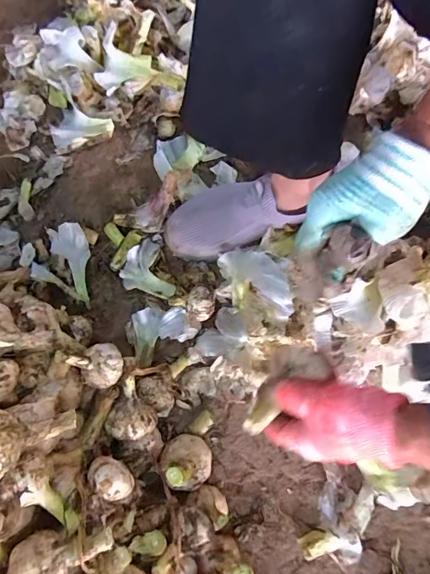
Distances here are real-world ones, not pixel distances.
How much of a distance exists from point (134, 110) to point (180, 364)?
370 mm

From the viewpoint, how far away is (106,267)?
0.516 m

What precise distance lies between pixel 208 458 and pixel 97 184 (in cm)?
39.6

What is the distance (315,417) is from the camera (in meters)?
0.293

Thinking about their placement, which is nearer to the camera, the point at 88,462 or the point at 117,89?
the point at 88,462

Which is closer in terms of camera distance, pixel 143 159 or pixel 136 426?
pixel 136 426

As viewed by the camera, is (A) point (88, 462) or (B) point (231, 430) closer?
(A) point (88, 462)

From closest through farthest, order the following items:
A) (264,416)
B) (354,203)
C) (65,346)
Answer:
(354,203) → (264,416) → (65,346)

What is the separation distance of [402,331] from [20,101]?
592mm

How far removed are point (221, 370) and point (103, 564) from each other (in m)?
0.220

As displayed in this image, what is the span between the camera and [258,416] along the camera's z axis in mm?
324

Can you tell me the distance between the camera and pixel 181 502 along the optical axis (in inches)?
16.59

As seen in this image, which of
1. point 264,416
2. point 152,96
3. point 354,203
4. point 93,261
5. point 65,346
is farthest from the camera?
point 152,96

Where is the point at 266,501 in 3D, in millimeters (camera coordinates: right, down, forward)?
(61, 256, 449)

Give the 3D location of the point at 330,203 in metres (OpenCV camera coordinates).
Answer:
(0.078, -0.056, 0.267)

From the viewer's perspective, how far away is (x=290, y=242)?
0.461 metres

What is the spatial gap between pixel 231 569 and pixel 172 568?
0.056 metres

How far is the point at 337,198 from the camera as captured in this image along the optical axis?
26.3 cm

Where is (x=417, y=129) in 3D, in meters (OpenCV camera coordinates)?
(0.128, -0.099, 0.251)

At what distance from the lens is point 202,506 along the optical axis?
39.7cm

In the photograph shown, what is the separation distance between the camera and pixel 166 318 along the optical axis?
483 mm

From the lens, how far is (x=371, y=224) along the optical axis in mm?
258

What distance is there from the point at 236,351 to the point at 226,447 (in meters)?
0.121
